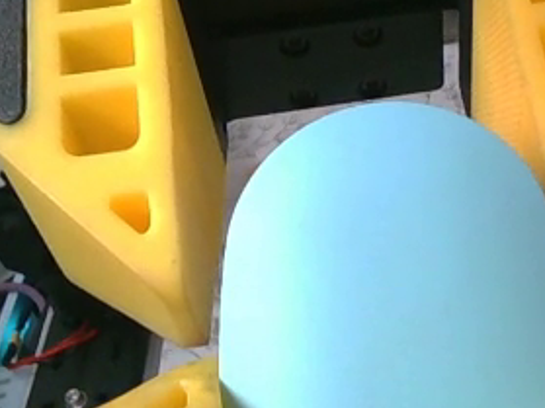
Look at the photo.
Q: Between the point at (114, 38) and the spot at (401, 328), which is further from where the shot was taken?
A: It would be the point at (114, 38).
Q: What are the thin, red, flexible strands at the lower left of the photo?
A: They appear to be red electrical wires.
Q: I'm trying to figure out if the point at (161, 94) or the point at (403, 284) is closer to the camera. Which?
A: That would be the point at (403, 284).
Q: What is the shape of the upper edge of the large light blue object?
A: Rounded, like an arch
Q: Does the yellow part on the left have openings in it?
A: Yes, it does.
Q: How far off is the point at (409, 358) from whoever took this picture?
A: Around 8.0 centimetres.
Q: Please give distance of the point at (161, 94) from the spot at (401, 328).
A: Close to 5.0 centimetres.
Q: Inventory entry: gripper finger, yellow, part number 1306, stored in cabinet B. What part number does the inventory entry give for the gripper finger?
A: The inventory entry gives the part number as 1306.
